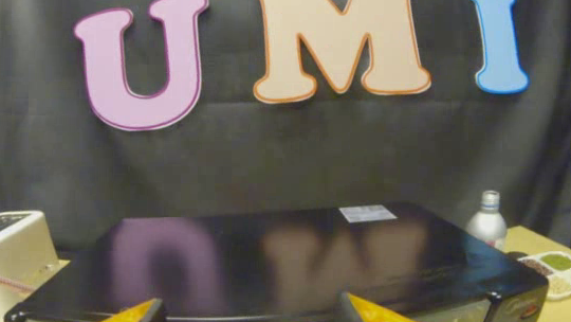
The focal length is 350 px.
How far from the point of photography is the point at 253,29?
57.2cm

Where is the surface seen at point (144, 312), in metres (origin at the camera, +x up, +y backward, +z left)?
(-0.074, -0.124, 0.059)

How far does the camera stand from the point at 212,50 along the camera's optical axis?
575 mm

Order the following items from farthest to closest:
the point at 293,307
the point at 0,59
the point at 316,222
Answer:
the point at 0,59, the point at 316,222, the point at 293,307

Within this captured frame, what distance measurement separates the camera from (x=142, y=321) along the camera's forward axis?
116mm

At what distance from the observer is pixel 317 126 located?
2.002 feet

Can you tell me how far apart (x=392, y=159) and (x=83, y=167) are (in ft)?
1.981

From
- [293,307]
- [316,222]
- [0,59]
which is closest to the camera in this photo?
[293,307]

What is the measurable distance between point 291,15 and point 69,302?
586 mm

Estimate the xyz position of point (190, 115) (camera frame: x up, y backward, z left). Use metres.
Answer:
(0.093, -0.593, 0.167)

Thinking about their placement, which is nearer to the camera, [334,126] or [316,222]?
[316,222]

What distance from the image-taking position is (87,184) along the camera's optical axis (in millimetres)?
610

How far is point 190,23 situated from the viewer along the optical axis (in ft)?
1.842

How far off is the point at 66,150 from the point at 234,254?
544 mm

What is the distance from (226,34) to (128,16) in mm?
200

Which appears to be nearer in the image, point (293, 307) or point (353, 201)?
point (293, 307)

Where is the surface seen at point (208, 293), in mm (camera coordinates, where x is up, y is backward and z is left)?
(-89, -185, 44)

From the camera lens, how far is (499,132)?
0.638 metres

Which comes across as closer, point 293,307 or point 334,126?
point 293,307

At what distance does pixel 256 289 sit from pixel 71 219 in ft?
2.011

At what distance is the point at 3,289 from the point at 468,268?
491 millimetres

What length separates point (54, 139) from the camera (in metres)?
0.591

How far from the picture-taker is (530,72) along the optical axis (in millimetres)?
619
